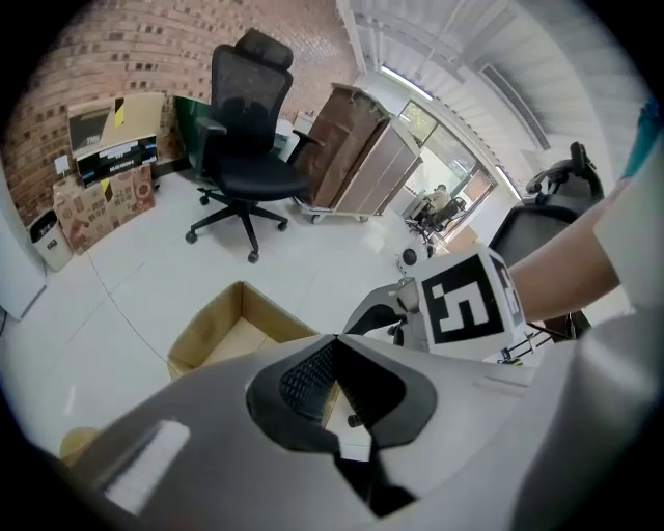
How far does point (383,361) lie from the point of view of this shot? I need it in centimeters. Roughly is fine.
7 cm
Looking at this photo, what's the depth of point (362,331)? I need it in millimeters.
212 mm
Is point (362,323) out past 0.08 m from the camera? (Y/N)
Y
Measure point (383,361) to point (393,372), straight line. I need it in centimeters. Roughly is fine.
1 cm
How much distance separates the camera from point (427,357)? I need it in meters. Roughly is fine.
0.06 m
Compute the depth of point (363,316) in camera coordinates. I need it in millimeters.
204 mm
